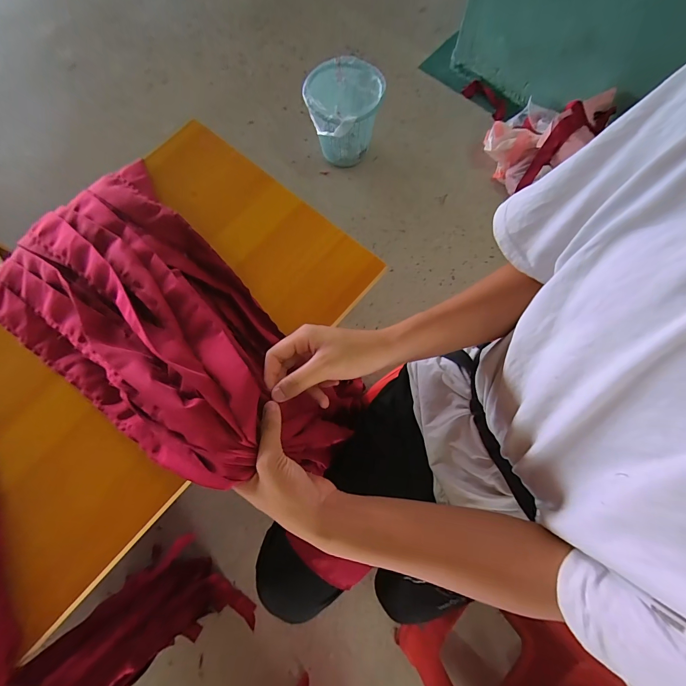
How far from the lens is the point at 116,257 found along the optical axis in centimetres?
40.8

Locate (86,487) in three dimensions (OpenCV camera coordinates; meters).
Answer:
(-0.306, 0.173, 0.406)

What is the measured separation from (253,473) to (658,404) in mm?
308

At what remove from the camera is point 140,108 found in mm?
1632

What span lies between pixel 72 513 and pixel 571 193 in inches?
23.96

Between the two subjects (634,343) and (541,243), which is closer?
(634,343)

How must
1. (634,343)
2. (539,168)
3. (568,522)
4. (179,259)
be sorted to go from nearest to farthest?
1. (634,343)
2. (568,522)
3. (179,259)
4. (539,168)

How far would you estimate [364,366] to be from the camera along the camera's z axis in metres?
0.345

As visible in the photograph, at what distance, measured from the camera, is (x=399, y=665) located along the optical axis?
0.964 m

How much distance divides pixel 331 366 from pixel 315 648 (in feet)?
3.547

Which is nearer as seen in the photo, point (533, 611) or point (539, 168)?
point (533, 611)

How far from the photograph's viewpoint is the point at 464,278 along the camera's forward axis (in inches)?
48.14

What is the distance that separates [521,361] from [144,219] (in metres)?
0.485

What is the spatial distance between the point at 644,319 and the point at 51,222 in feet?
2.066

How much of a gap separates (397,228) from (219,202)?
3.098ft

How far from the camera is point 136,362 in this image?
0.347m

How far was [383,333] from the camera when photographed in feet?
1.155

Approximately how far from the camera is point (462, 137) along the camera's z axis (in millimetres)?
1429

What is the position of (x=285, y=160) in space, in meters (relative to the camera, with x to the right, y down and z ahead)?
(-0.240, -0.769, 1.432)

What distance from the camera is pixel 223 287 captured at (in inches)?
17.20

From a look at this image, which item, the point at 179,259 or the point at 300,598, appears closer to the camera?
the point at 179,259

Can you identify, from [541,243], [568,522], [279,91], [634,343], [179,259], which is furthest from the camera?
[279,91]

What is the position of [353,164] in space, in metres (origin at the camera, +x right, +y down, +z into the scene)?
(0.046, -0.729, 1.379)
